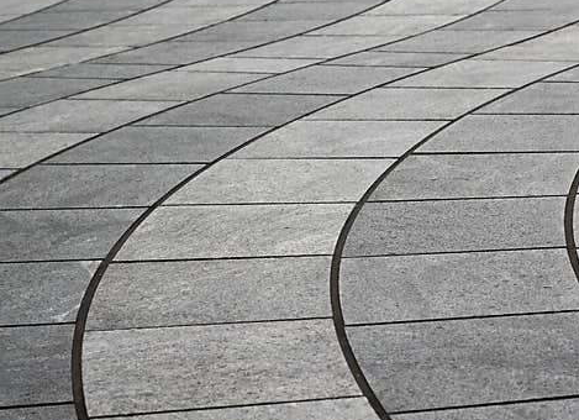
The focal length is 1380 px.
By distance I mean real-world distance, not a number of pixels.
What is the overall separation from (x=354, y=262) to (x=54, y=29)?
495 cm

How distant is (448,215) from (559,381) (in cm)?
143

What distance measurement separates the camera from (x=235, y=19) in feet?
30.2

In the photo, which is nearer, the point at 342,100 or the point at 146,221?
the point at 146,221

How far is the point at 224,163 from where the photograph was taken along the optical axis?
606cm

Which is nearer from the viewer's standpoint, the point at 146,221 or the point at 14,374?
the point at 14,374

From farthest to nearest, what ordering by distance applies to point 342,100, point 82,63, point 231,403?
1. point 82,63
2. point 342,100
3. point 231,403

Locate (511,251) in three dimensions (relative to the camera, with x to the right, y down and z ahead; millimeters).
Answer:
(785, 146, 4837)

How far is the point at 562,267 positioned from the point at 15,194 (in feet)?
7.77

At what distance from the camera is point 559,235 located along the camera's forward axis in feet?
16.3

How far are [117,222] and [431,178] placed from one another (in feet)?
4.23

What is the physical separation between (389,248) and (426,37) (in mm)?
3592

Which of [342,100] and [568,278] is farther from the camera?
[342,100]

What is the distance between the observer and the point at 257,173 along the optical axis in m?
5.89

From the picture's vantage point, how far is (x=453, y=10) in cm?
901

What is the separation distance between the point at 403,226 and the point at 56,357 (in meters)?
1.50

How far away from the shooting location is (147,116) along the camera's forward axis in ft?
22.6

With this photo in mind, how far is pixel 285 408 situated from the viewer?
3866 mm

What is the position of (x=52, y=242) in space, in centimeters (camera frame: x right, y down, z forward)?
(-88, 12, 521)

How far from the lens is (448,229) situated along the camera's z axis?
510cm

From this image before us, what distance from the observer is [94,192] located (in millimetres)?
5768

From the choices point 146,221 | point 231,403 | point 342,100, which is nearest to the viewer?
point 231,403

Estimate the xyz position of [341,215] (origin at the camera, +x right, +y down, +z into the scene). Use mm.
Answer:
(200, 21, 5315)
